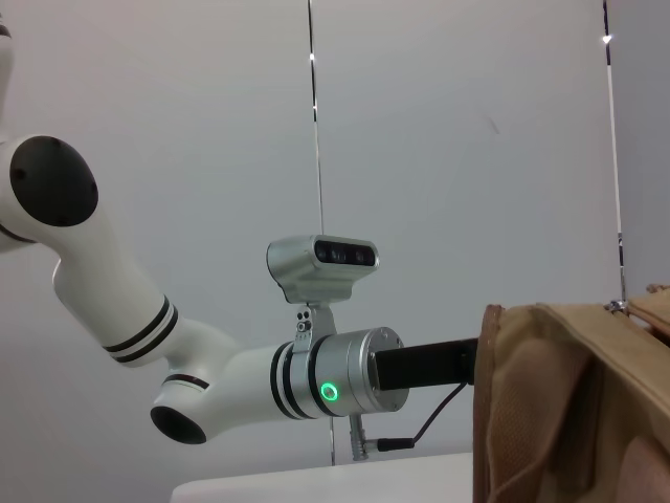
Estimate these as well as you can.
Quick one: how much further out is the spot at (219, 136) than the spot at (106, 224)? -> 0.358 meters
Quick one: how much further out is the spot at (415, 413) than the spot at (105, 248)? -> 0.379 meters
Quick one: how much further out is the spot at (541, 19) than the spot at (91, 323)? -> 0.408 meters
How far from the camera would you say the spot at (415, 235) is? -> 0.833 meters
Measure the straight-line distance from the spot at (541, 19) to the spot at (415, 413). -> 0.555 meters
